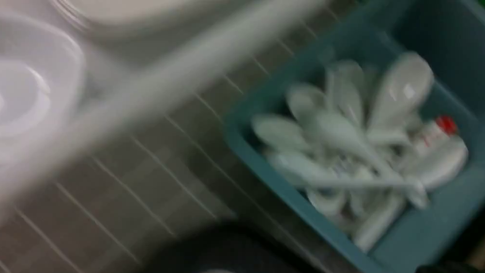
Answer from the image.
open gripper how much for the spoon located at 406,84 (m)? Format: JSON

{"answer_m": 0.044}

length the spoon located at 406,84 please
Give it in m. Format: JSON

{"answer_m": 0.082}

distance camera the spoon located at 406,84
Give it in m. Format: JSON

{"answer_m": 0.437}

